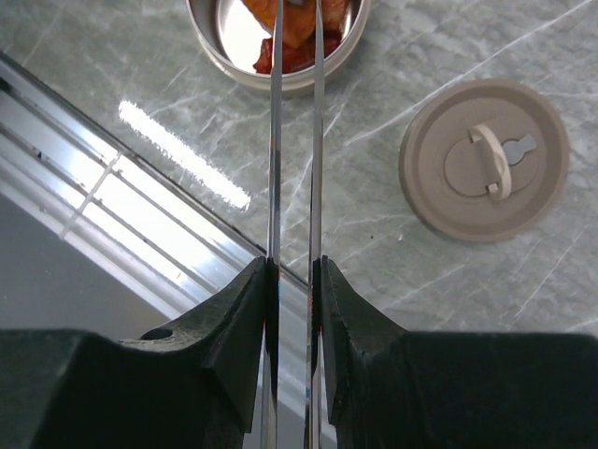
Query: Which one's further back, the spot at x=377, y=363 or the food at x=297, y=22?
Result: the food at x=297, y=22
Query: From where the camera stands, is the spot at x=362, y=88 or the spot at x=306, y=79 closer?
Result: the spot at x=306, y=79
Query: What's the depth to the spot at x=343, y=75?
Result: 10.8 in
